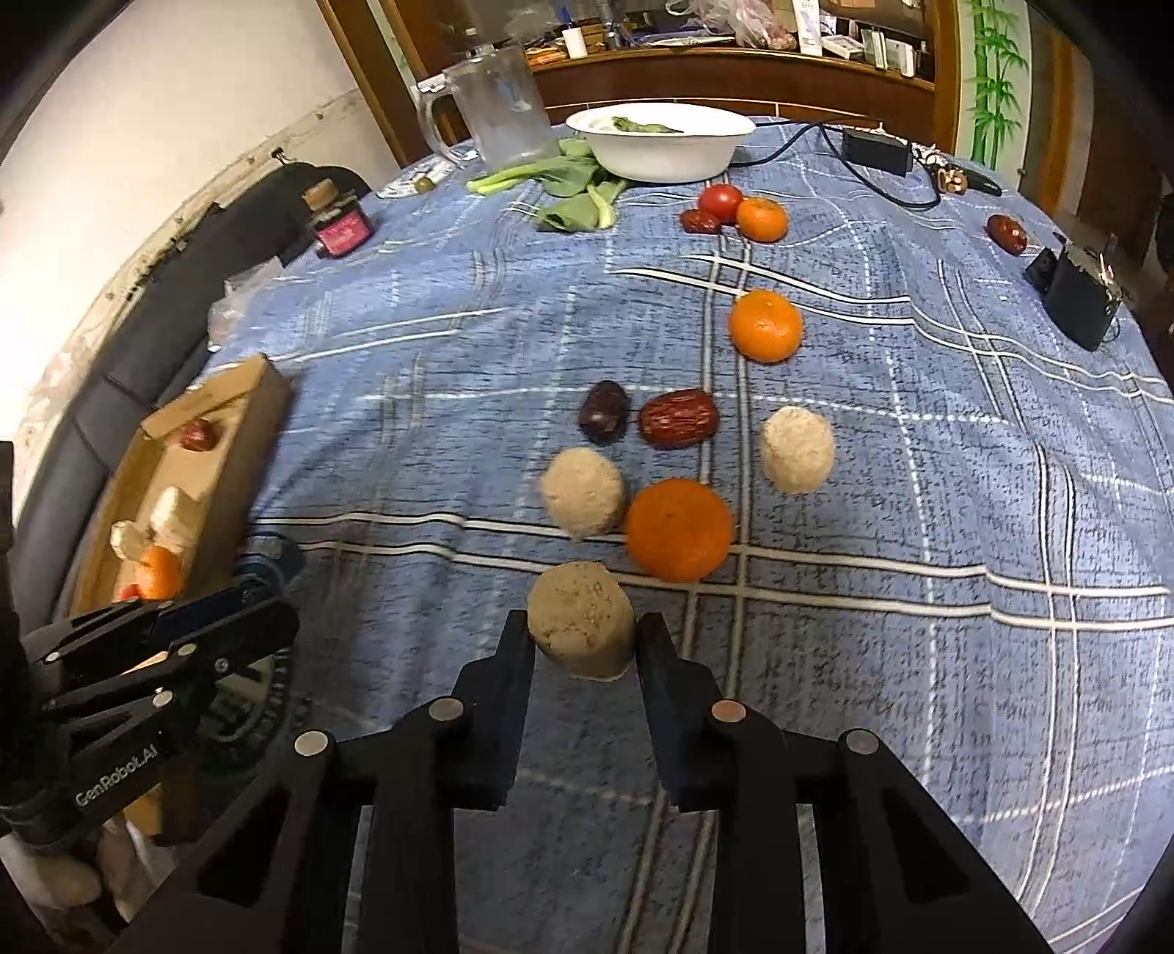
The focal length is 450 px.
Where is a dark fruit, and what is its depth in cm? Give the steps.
Location: (604, 420)
Opposite edges: (583, 401), (626, 425)
Span in pixels = √((626 - 583)² + (425 - 401)²) = 49 px
True span ≈ 1.9 cm
Depth = focal length × true span / span in pixels = 450 × 1.9 / 49 = 17.4 cm
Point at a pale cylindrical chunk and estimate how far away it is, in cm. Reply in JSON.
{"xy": [582, 628], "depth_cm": 10.5}
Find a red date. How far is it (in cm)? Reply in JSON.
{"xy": [679, 419], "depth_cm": 16.0}
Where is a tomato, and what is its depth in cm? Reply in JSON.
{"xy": [720, 202], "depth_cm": 23.0}
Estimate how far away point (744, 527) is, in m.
0.149
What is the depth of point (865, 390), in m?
0.164
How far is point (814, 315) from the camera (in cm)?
18.2
